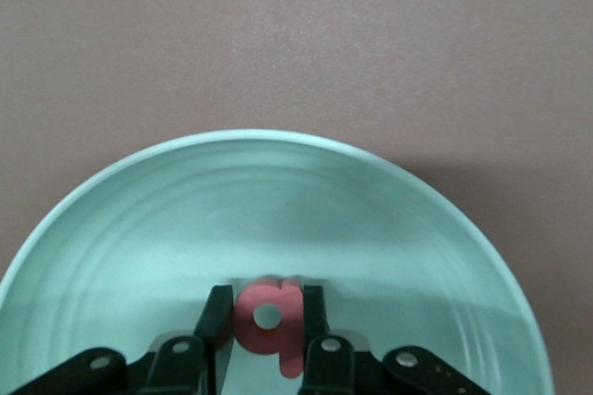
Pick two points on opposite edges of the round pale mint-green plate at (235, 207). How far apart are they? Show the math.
Real size ≈ 16.8 cm
Opposite edges: (9, 268), (509, 272)
Size in the image = √((509 - 9)² + (272 - 268)²) = 500 px
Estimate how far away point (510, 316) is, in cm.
14.5
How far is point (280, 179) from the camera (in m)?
0.160
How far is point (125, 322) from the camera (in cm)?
17.3
